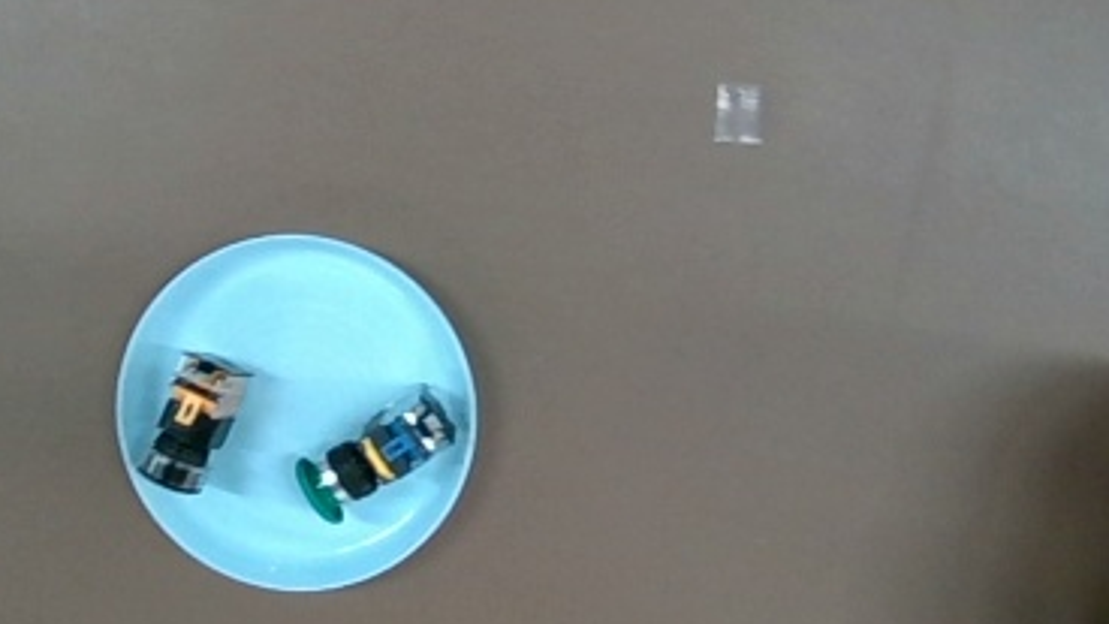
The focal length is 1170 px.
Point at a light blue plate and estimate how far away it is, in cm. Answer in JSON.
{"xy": [336, 333], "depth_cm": 60.5}
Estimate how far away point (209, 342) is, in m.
0.609
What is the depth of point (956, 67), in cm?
57.2
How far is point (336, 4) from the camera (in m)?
0.591
